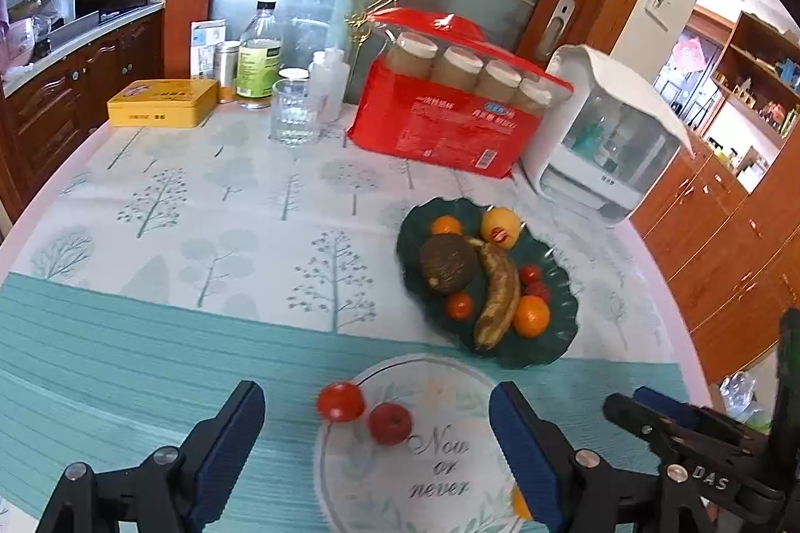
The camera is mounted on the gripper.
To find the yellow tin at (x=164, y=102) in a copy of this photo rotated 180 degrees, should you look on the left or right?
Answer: Right
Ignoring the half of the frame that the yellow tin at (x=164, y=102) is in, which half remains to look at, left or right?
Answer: Right
